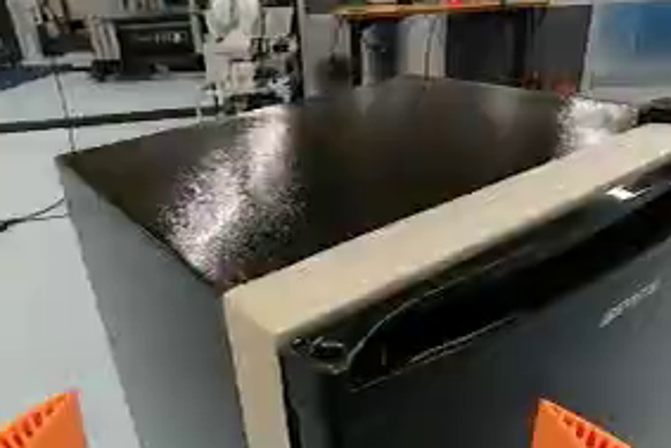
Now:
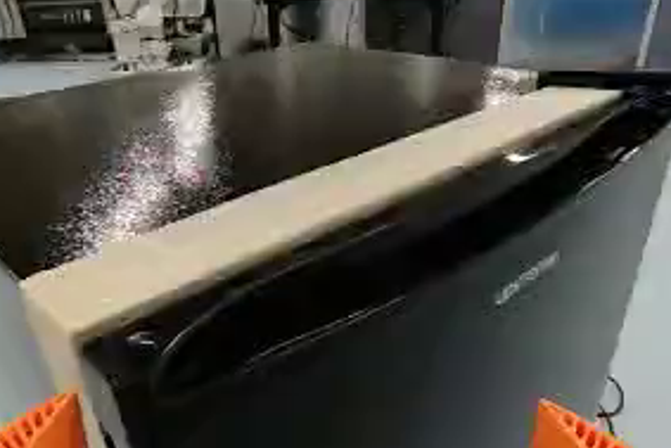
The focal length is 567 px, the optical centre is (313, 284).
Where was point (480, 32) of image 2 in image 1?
[565, 47]
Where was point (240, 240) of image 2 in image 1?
[391, 266]
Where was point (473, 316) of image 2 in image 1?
[579, 337]
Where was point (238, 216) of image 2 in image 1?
[384, 246]
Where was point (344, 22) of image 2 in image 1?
[425, 39]
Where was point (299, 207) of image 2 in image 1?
[435, 239]
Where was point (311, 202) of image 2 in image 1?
[444, 235]
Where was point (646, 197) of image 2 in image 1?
out of view
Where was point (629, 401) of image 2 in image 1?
out of view
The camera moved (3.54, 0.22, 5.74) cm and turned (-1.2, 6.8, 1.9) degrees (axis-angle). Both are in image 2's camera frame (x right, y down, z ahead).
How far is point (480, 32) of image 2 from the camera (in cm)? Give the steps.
Same point in image 1: (565, 47)
Lens distortion: small
With the camera's turn undone = (565, 47) rotated by (1.2, -6.8, -1.9) degrees = (482, 37)
Shift in y = 37 − 32 = 5 px, too small to triangulate
Depth by eye ≈ 345.5 cm
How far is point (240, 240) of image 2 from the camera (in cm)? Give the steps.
Same point in image 1: (391, 266)
Lens distortion: small
With the camera's turn undone = (391, 266) rotated by (1.2, -6.8, -1.9) degrees = (322, 253)
Shift in x = 322 − 240 = 82 px
Pixels from centre = 322 − 313 = 9 px
Depth = (focal length × move right − pixels from centre × move ahead) ÷ shift = (567 × 3.54 − 9 × 5.74) ÷ 82 = (2007.18 − 51.66) ÷ 82 = 1955.52 ÷ 82 = 23.8 cm
